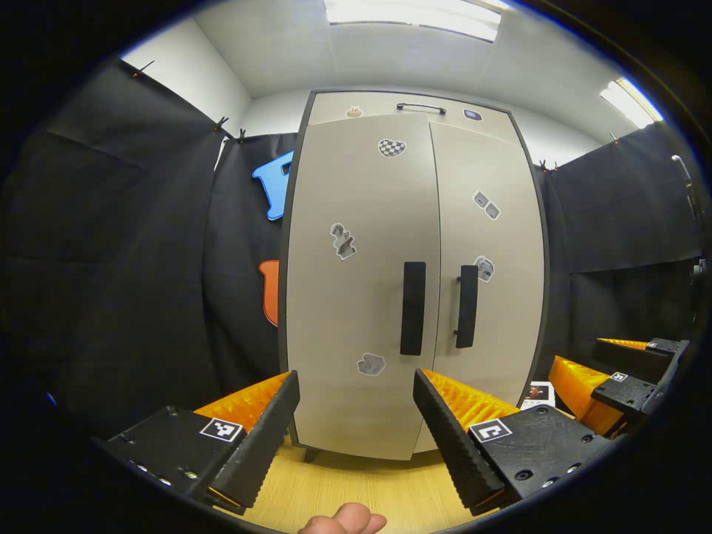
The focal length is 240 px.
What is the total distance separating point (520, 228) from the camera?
382 mm

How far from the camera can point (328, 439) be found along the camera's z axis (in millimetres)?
380

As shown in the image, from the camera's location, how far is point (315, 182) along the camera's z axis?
41.4cm

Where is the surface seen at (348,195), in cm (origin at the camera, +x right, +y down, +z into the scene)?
(-1.5, -14.5, 40.6)

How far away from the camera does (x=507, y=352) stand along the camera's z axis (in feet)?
1.199

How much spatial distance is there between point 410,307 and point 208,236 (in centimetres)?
98.1

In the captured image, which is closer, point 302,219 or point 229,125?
point 302,219

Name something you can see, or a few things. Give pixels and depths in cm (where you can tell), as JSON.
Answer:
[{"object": "beige shoe cabinet", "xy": [412, 99], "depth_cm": 44.9}, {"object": "printed card", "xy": [537, 394]}]

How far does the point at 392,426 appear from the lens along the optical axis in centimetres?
37.0

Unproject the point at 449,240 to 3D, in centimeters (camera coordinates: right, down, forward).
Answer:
(16.2, -5.2, 38.5)

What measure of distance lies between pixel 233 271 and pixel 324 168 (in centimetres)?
77.6

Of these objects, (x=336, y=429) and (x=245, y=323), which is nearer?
(x=336, y=429)

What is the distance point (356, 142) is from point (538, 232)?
42.5cm

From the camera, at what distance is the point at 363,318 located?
0.391 m

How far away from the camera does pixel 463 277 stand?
0.361 metres

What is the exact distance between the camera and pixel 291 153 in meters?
1.038

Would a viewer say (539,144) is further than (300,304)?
Yes

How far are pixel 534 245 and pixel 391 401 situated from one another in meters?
0.448
